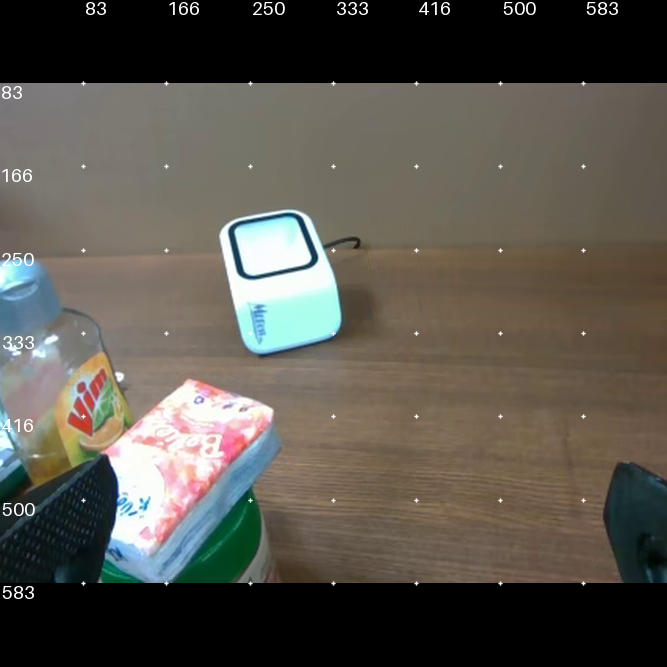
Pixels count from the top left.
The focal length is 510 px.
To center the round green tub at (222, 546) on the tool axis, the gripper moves 2 inches to the left and 4 inches down.
